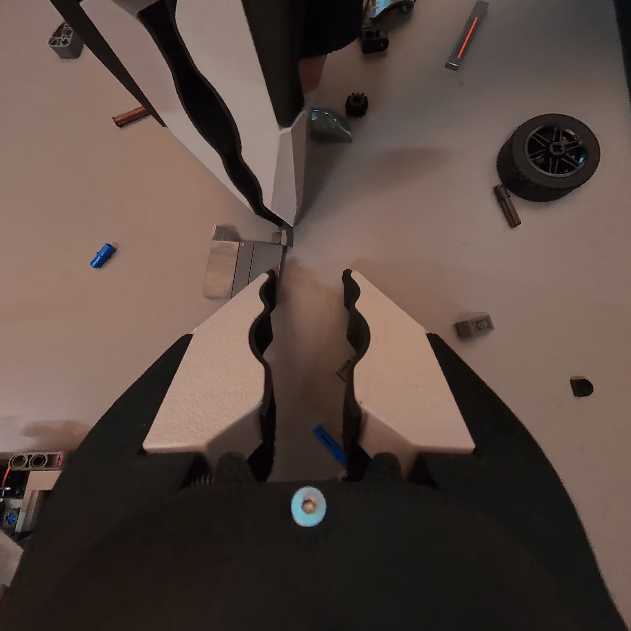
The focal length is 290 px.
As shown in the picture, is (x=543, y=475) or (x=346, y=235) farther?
(x=346, y=235)

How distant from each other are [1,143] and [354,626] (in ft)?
0.96

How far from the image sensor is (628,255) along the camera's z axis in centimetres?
15.1

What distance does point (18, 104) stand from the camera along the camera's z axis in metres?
0.18

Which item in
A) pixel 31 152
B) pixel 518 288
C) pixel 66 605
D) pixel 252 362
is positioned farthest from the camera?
pixel 31 152

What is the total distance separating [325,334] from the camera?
0.15m

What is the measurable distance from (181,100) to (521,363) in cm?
18.7

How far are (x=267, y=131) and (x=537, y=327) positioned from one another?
15.5cm

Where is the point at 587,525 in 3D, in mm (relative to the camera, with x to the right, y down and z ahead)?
(122, 94, 138)

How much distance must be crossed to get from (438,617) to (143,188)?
0.695ft

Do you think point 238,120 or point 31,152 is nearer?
point 238,120

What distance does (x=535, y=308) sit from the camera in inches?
5.95

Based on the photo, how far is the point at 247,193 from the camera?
0.13 m

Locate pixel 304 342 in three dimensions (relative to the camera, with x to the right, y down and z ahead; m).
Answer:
(-0.006, 0.014, 0.155)

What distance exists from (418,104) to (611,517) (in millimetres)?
230

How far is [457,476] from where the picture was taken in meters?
0.06

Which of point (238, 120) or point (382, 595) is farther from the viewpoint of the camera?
point (238, 120)

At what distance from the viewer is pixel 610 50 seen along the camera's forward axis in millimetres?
166

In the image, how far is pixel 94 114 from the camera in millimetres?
178

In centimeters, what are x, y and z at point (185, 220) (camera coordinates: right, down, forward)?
(-7.7, -5.6, 16.7)

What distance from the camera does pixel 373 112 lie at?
16.9 cm

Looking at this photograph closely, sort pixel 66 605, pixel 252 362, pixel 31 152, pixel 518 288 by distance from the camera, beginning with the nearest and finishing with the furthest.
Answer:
1. pixel 66 605
2. pixel 252 362
3. pixel 518 288
4. pixel 31 152

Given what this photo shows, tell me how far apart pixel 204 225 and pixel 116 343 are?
0.268 ft
